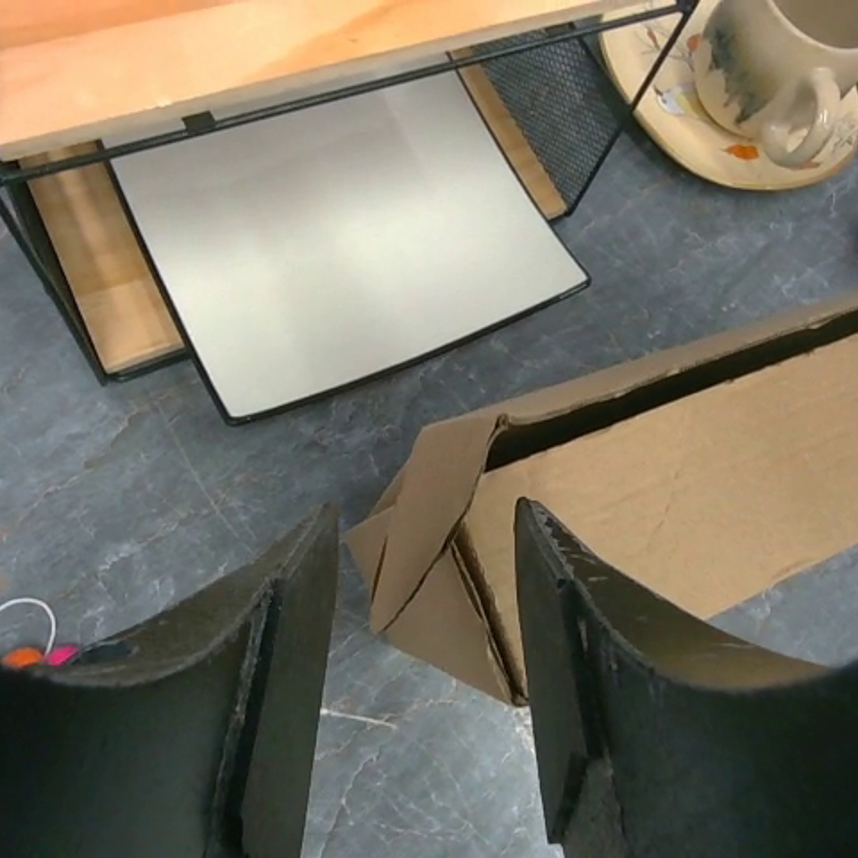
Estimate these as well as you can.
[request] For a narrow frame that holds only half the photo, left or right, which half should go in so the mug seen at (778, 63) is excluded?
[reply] left
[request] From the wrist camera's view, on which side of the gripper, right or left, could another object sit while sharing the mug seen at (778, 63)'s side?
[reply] right
